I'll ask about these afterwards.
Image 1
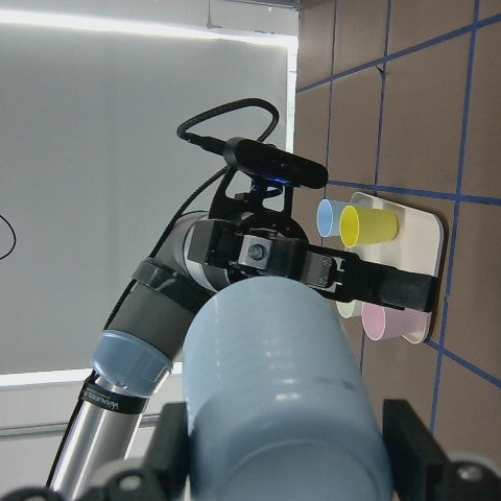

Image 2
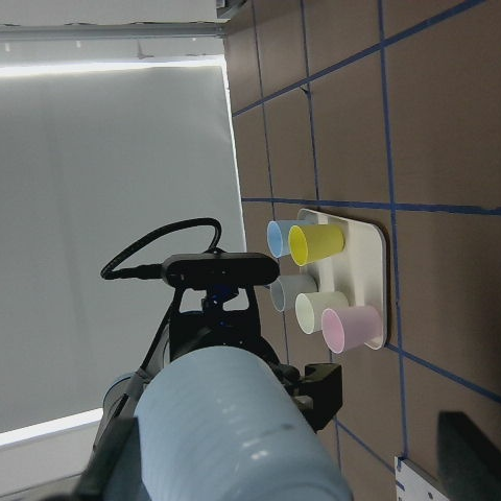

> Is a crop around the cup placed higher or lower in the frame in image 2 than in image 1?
Lower
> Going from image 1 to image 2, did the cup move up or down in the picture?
Down
